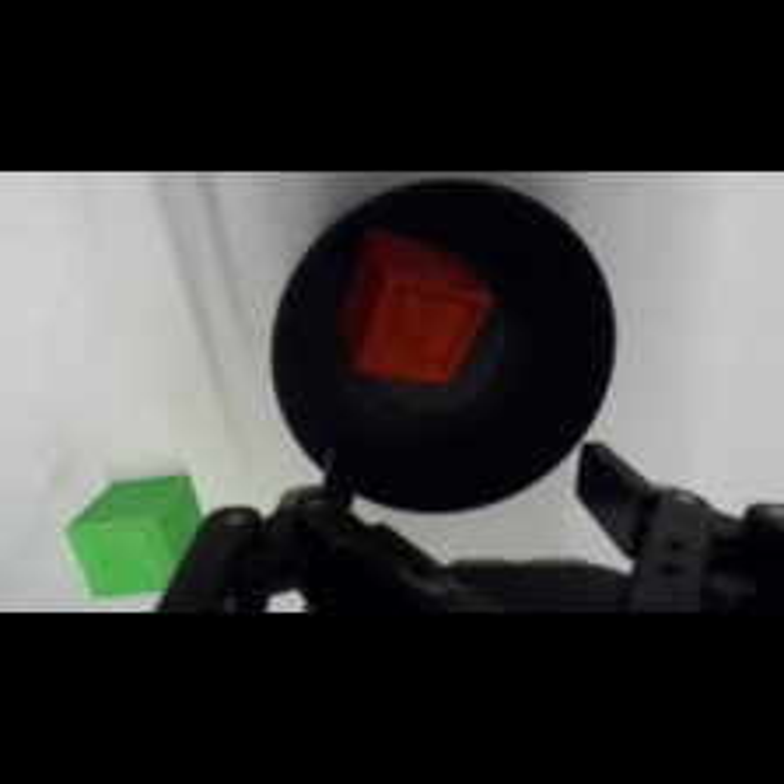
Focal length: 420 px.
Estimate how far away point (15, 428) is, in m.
0.286
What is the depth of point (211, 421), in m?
0.288
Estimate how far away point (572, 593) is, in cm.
8.2
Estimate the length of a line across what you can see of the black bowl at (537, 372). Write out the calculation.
Actual size ≈ 17.3 cm
Edges: (274, 348), (614, 348)
Size in pixels = 614 - 274 = 340 px
